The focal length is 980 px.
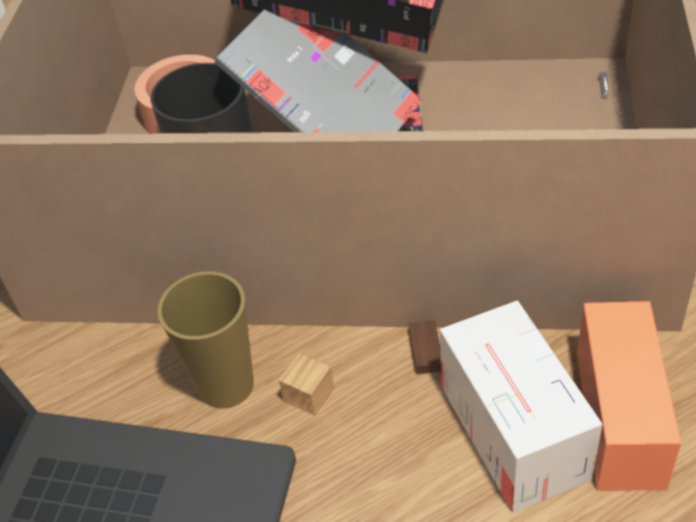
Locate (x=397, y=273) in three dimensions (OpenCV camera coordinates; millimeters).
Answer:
(42, 11, 830)

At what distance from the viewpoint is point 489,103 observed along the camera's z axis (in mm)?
1079

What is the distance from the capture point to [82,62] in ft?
3.402

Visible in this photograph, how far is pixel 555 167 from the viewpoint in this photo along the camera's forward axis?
2.383 ft

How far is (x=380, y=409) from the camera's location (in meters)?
0.826

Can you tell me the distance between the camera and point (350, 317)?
88.0 centimetres

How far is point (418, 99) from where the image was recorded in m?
1.011

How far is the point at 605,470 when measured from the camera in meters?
0.736

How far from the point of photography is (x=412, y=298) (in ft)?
2.798

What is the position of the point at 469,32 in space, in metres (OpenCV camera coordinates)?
(0.137, -0.257, 1.105)

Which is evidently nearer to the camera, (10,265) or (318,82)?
(10,265)

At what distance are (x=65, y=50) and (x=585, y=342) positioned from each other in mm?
588

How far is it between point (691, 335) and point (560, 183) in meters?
0.215

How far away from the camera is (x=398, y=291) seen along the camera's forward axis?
2.780 ft

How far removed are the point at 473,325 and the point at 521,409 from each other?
0.085 m

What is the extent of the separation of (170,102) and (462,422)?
44.4 centimetres

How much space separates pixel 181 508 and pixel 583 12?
67.7cm

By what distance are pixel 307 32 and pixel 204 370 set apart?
0.380 m

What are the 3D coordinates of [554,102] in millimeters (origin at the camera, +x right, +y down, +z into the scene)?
(225, -173, 1071)
